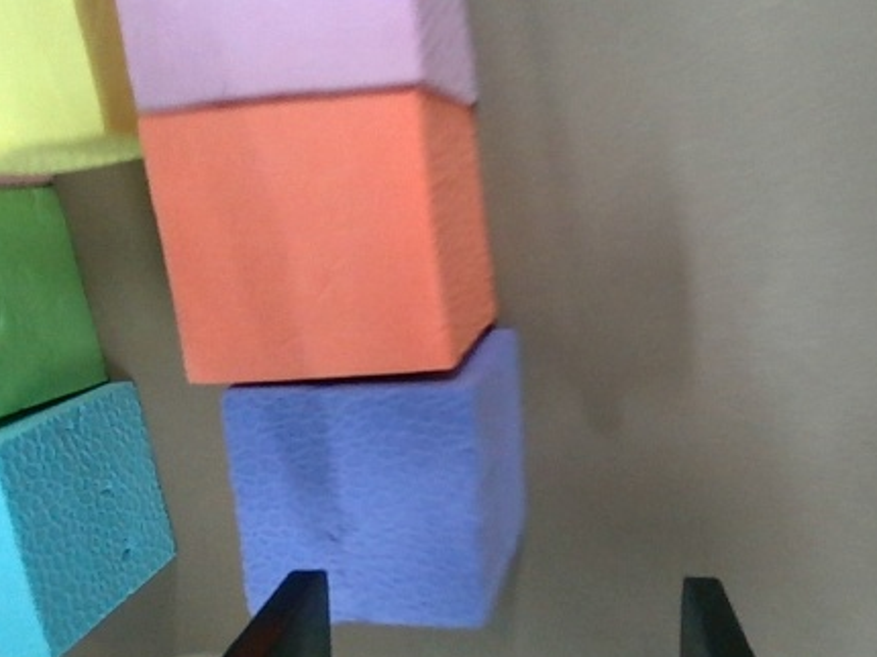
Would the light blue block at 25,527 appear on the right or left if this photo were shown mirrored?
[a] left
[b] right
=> b
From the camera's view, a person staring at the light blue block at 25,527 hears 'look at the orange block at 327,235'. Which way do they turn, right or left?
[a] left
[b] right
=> b
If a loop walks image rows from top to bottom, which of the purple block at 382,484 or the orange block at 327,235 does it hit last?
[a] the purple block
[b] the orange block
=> a
